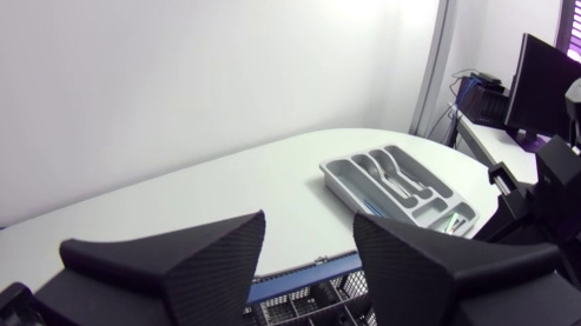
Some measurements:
If you measured from the camera, would the surface at (285,212) or the surface at (476,4) be closer?
the surface at (285,212)
Which would the camera see as farther away: the surface at (103,33) or the surface at (204,60)?
the surface at (204,60)
At what distance from the camera does the surface at (98,112) appear? [meters]
0.509 m
How far does the camera sit from the surface at (462,41)? [meters]
1.377 m
Find the real distance, not the image one, between the surface at (285,212) and the surface at (204,60). [meters]
0.422 m
Range to the surface at (248,161)? [meters]
0.759 m
Next, the distance between the surface at (462,41) and the surface at (103,33). [meters]
1.901 m
